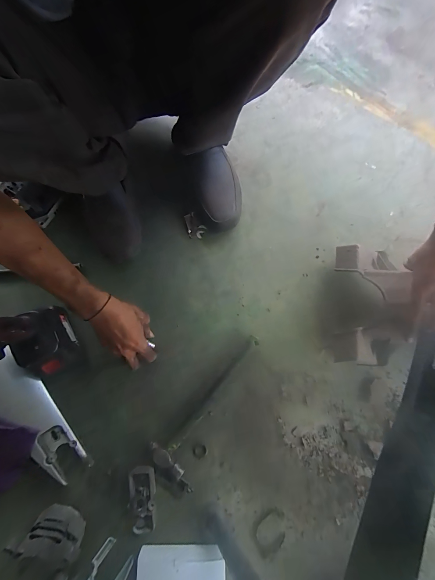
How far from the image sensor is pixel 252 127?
22.75 inches

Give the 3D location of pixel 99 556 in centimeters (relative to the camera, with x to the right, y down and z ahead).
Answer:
(-19.4, 43.6, 41.5)

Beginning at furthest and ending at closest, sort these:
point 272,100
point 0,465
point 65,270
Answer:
1. point 272,100
2. point 0,465
3. point 65,270

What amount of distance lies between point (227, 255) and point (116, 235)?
0.758 feet

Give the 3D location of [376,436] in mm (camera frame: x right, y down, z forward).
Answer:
(295, 273, 470)

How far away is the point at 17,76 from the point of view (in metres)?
0.189

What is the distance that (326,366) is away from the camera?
49.5cm

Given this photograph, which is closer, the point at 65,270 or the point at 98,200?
the point at 65,270

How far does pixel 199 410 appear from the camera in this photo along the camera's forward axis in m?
0.470

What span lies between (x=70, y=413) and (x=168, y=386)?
0.175 meters

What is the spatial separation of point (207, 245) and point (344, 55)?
603 millimetres

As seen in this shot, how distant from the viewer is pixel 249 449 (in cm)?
46.8

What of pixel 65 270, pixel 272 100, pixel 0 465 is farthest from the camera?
pixel 272 100

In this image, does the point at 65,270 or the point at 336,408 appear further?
the point at 336,408

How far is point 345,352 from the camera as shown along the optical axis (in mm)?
440

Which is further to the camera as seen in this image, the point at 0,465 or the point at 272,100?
the point at 272,100

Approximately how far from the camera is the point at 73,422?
0.453 m

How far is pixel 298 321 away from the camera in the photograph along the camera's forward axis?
1.673 feet

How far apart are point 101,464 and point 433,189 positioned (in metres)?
0.888

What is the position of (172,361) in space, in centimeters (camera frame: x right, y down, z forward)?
(-9.0, 14.1, 50.0)

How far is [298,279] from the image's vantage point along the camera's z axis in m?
0.530

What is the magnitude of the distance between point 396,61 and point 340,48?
0.144 meters

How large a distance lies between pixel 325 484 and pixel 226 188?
589mm
